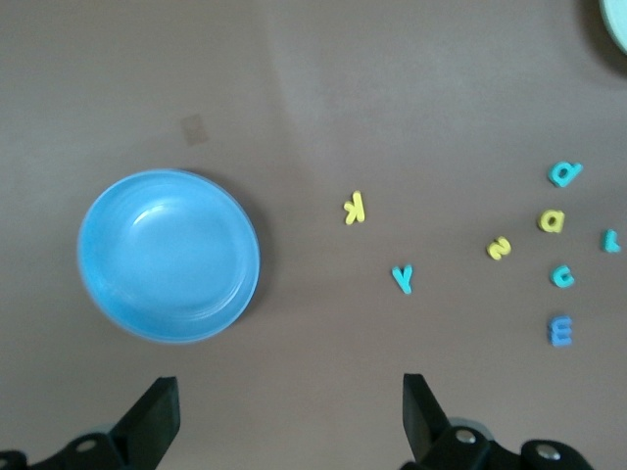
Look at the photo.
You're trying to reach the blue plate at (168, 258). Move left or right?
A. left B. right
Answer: A
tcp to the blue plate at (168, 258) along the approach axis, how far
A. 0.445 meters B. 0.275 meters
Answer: B
